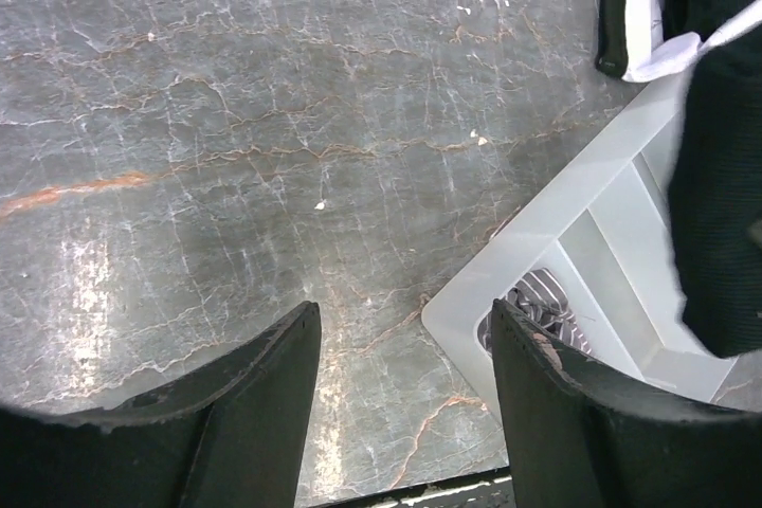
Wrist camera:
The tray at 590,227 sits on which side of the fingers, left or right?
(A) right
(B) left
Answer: (A) right
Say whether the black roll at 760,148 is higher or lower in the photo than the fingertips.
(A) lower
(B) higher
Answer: (B) higher
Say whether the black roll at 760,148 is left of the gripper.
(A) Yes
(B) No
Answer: (B) No
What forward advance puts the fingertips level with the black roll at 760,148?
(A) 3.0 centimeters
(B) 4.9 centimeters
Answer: (A) 3.0 centimeters
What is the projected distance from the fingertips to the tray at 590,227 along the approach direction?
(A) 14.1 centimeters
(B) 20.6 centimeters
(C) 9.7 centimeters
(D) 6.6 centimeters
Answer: (A) 14.1 centimeters
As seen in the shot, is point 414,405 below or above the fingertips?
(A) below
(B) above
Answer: (A) below
